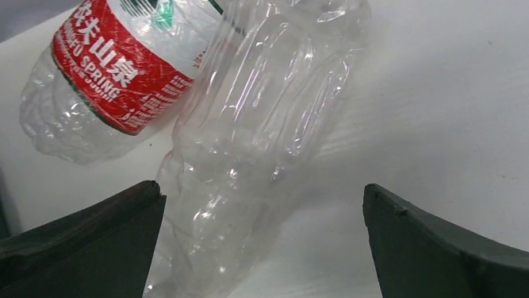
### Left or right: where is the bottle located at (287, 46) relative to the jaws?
right

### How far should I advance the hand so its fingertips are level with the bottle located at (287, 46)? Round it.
~9 cm

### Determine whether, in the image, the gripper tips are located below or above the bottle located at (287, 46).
below

